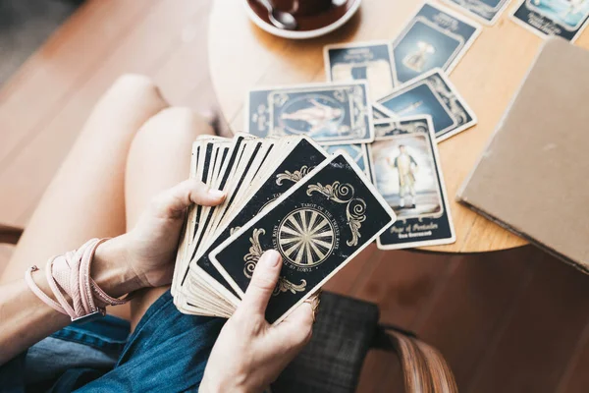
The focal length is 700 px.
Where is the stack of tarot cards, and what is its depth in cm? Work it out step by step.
Location: (272, 218)
Edges: (174, 273), (364, 175)
Apparent size = √((364 - 174)² + (273 - 175)²) = 214 px
Physical size ≈ 14.5 cm
Depth = focal length × physical size / apparent size = 700 × 14.5 / 214 = 47.4 cm
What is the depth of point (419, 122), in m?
0.534
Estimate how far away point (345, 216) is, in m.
0.473
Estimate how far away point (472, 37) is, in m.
0.550
